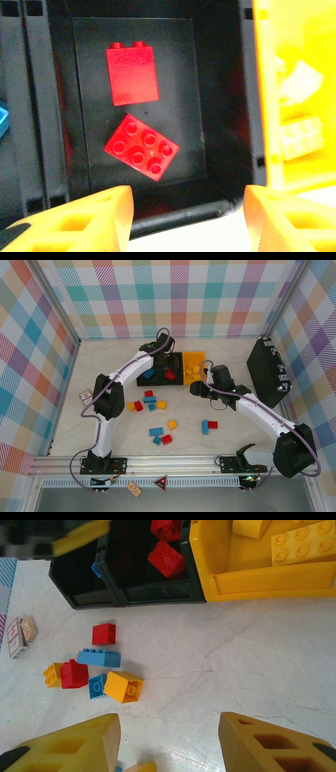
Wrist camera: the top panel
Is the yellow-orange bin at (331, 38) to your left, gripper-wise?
no

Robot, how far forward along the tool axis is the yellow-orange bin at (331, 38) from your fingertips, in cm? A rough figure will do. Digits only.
15

